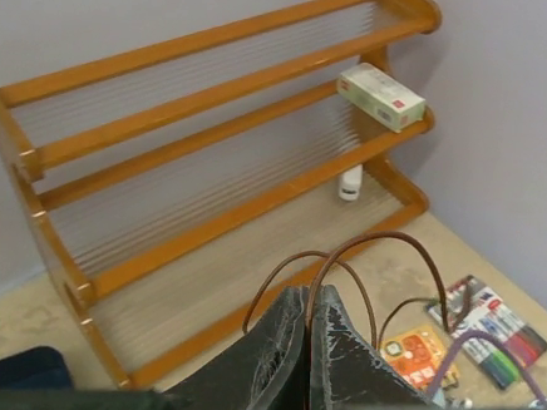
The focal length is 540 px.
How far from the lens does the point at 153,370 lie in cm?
61.2

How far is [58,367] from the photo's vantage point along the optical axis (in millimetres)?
618

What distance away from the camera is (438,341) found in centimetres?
66.9

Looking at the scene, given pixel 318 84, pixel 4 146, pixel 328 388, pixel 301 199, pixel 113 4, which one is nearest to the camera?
pixel 328 388

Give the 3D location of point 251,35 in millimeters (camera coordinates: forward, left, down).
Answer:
(596, 22, -185)

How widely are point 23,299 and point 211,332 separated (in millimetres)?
234

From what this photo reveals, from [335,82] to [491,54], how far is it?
21.2cm

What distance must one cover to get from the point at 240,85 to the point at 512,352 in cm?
47.3

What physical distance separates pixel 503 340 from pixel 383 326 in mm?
159

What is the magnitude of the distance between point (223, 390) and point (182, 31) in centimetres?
58.8

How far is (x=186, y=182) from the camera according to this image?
73.2 centimetres

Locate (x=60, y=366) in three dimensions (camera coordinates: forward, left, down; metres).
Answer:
(0.616, 0.228, 0.176)

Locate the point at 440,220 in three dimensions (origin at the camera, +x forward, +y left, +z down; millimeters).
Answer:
(865, -278, 25)

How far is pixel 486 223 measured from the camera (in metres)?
0.795

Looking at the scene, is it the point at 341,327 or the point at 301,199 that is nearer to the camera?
the point at 341,327

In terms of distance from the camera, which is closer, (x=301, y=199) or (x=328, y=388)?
(x=328, y=388)

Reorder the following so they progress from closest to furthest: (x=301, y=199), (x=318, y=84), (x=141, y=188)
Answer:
(x=141, y=188) < (x=318, y=84) < (x=301, y=199)

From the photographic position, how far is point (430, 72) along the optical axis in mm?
762

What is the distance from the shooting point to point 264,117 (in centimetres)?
70.3

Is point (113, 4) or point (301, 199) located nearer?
point (113, 4)

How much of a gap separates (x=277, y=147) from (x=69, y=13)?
1.178 feet

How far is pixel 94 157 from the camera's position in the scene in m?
0.608

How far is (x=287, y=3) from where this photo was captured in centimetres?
68.4
